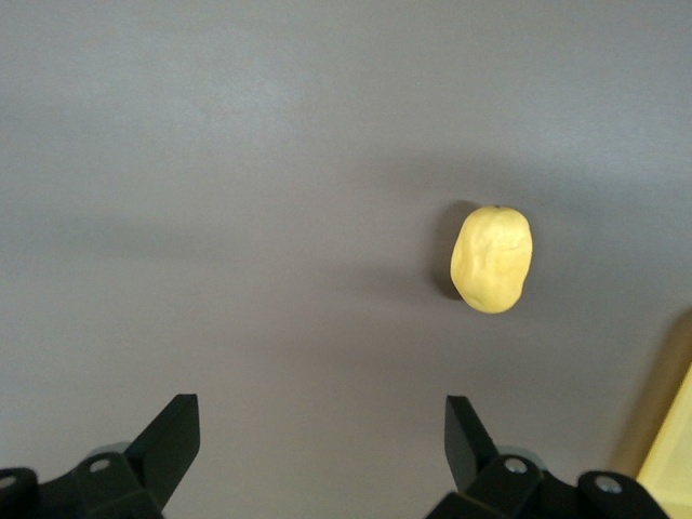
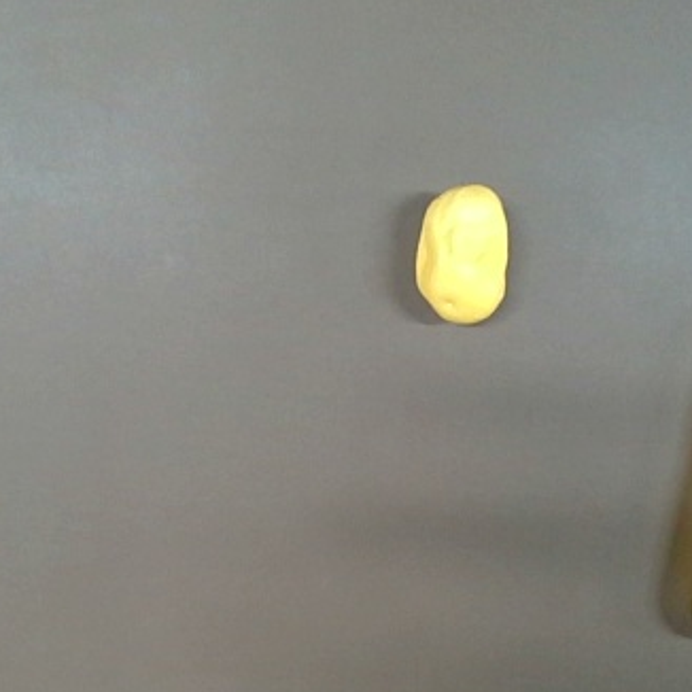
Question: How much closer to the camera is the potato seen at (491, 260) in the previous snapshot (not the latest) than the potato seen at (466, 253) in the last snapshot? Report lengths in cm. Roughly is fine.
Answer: 22 centimetres.

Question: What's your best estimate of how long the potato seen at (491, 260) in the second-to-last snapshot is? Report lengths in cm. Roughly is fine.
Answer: 8 centimetres.

